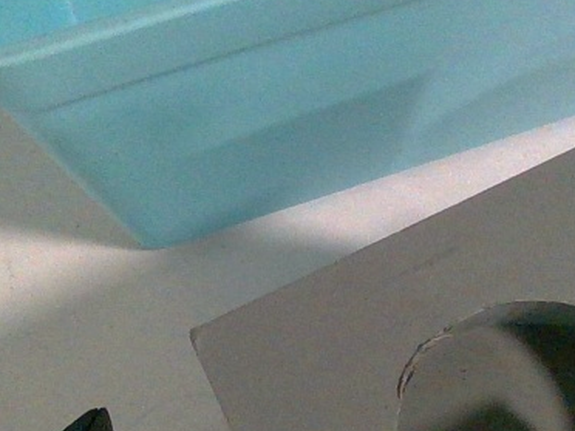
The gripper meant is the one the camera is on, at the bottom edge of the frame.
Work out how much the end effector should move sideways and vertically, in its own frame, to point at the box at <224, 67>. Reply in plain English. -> Aligning the claw with the box at <224, 67> in the gripper's own frame takes 0.022 metres left and 0.047 metres up.
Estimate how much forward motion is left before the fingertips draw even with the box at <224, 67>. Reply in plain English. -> The approach-axis offset between the TCP and the box at <224, 67> is 0.044 metres.
